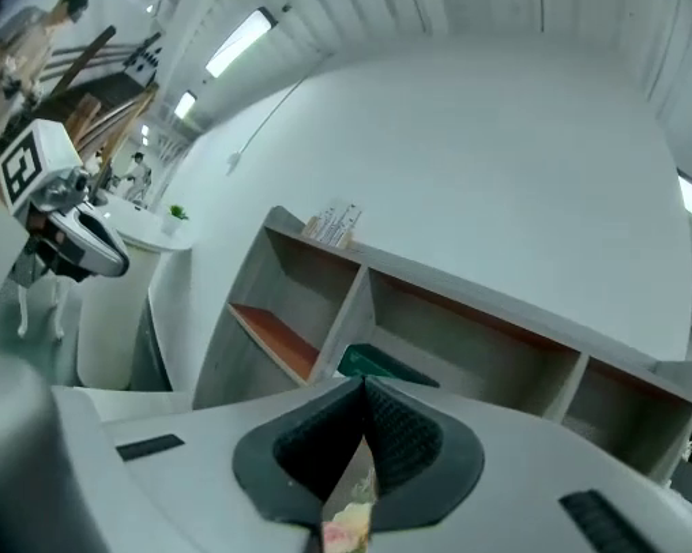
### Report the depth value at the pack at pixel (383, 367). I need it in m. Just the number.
0.299

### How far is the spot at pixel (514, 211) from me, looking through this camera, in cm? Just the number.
33.2

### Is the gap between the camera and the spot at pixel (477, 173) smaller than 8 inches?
no

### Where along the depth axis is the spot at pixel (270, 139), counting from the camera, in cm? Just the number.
103.3

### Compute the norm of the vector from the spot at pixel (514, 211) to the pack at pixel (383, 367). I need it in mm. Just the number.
398

